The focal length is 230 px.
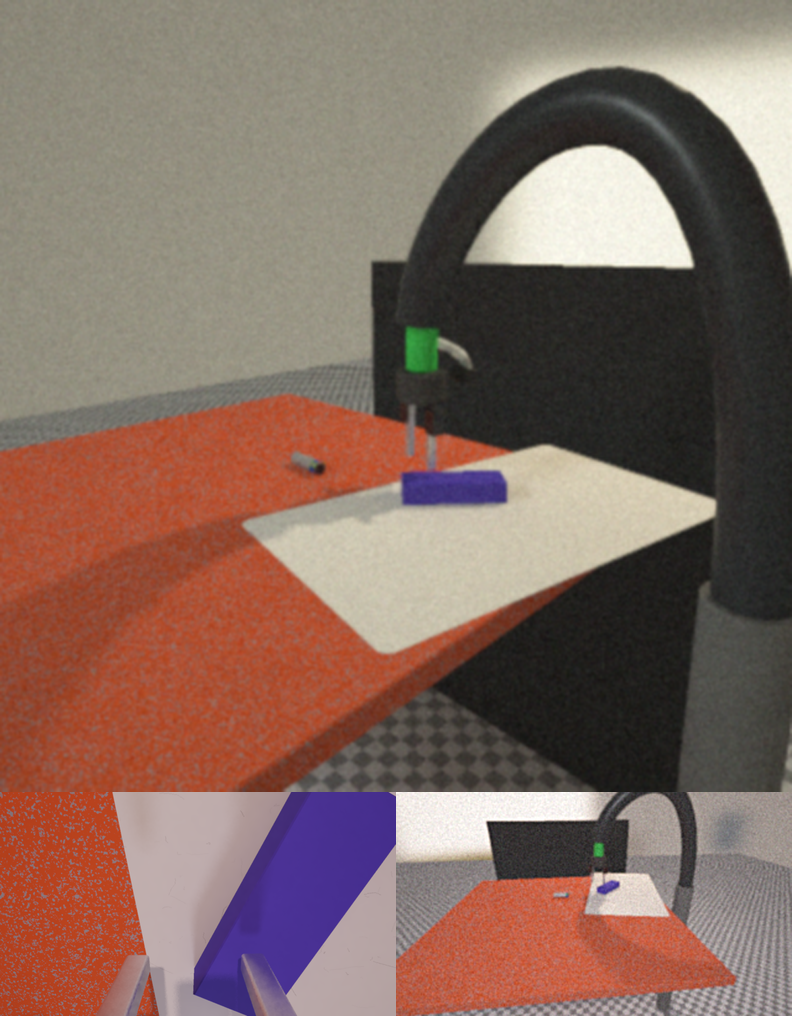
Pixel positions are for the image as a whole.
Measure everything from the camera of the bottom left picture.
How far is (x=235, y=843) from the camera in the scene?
5.61 inches

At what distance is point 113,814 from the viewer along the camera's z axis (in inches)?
5.44

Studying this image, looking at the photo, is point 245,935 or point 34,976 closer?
point 245,935

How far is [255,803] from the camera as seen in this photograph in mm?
135

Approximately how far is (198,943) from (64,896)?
96mm

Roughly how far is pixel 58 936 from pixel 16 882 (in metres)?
0.044

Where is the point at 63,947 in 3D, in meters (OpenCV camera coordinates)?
(-0.097, 0.032, 0.166)

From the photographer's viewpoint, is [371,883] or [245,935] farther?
[371,883]

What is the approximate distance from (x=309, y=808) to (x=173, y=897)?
9.2 centimetres

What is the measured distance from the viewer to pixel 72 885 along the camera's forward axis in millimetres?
152

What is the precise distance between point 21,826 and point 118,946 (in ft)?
0.314

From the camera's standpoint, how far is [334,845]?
0.114 metres

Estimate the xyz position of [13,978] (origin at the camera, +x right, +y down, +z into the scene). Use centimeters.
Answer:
(-14.0, 5.7, 17.5)

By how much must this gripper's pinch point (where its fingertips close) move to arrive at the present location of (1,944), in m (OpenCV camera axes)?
(-0.140, -0.002, 0.043)

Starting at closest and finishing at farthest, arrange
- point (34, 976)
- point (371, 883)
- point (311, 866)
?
1. point (311, 866)
2. point (371, 883)
3. point (34, 976)

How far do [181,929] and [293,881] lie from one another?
0.079m

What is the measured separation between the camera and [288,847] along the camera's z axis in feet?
0.374

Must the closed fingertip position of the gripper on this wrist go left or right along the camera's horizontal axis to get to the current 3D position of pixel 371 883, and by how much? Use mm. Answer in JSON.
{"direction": "right", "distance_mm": 114}

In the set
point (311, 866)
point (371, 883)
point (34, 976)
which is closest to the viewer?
point (311, 866)

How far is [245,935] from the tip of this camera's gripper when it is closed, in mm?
31

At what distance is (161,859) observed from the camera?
0.146m

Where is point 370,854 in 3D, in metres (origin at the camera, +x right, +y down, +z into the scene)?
(0.086, -0.025, 0.115)

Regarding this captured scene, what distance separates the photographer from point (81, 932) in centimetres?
16.3

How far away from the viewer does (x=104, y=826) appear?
0.140m

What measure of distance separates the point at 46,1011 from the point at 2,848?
0.128m

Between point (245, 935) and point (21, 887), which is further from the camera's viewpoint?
point (21, 887)

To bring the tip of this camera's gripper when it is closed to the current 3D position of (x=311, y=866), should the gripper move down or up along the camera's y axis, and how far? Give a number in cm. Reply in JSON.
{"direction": "up", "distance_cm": 5.0}
